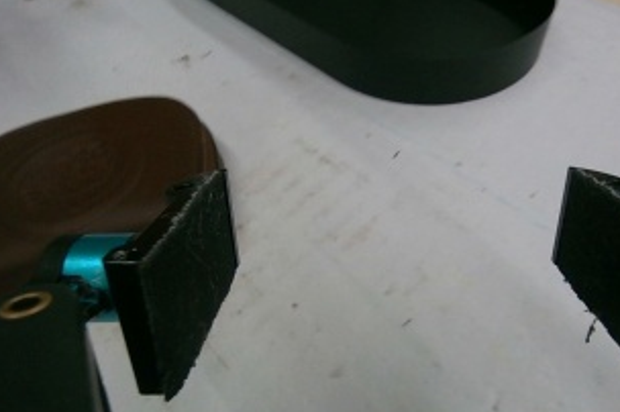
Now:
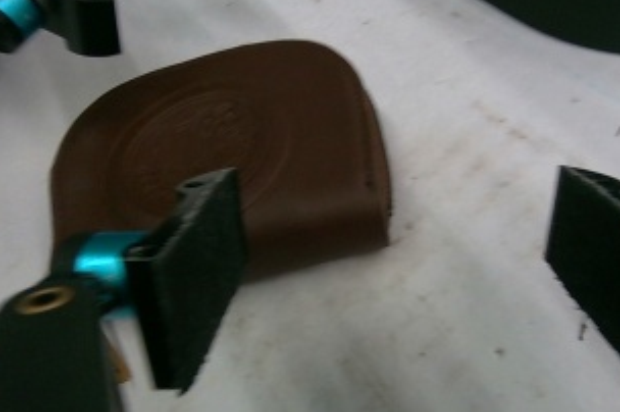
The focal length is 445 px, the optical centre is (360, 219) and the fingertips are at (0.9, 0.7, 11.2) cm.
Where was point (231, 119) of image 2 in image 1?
[100, 153]
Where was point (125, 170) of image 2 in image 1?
[11, 192]
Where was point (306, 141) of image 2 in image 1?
[154, 167]
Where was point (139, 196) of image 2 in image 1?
[23, 210]
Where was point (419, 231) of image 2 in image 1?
[247, 231]
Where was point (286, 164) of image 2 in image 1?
[137, 183]
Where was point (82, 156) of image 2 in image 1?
out of view
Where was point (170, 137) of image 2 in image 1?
[49, 168]
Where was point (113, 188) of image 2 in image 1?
out of view
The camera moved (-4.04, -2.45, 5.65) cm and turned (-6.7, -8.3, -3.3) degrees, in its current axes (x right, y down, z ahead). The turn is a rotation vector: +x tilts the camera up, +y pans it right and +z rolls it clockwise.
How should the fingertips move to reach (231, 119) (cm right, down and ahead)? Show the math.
In image 1: (100, 153)
Lens distortion: small
With the camera's turn undone = (100, 153) rotated by (6.7, 8.3, 3.3) degrees = (180, 93)
Disparity in x = 180 − 231 = -51 px
Pixels from centre = 180 − 360 = -180 px
Depth = (focal length × move right − pixels from centre × move ahead) / disparity = (445 × (-4.04) − (-180) × 5.65) / (-51) = (-1797.8 − (-1017)) / (-51) = -780.8 / (-51) = 15.3 cm
Right of the camera = (x − centre x) × depth / focal length = (231 − 360) × 15.3 / 445 = -4.4 cm
Down from the camera = (y − centre y) × depth / focal length = (119 − 219) × 15.3 / 445 = -3.4 cm
From the fingertips = (right, down, depth) − fingertips = (-4.4, -3.4, 15.3) − (0.9, 0.7, 11.2) = (-5.3, -4.1, 4.1) cm
Is that point where the fingertips would close? no
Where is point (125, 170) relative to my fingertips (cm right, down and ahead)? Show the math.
In image 1: (11, 192)
Lens distortion: small
With the camera's turn undone = (11, 192) rotated by (6.7, 8.3, 3.3) degrees = (104, 127)
Disparity in y = 127 − 170 = -43 px
Pixels from centre = 127 − 219 = -92 px
Depth = (focal length × move down − pixels from centre × move ahead) / disparity = (445 × (-2.45) − (-92) × 5.65) / (-43) = (-1090.25 − (-519.8)) / (-43) = -570.45 / (-43) = 13.3 cm
Right of the camera = (x − centre x) × depth / focal length = (125 − 360) × 13.3 / 445 = -7.0 cm
Down from the camera = (y − centre y) × depth / focal length = (170 − 219) × 13.3 / 445 = -1.5 cm
From the fingertips = (right, down, depth) − fingertips = (-7.0, -1.5, 13.3) − (0.9, 0.7, 11.2) = (-7.9, -2.2, 2.1) cm
Is that point where the fingertips would close? no
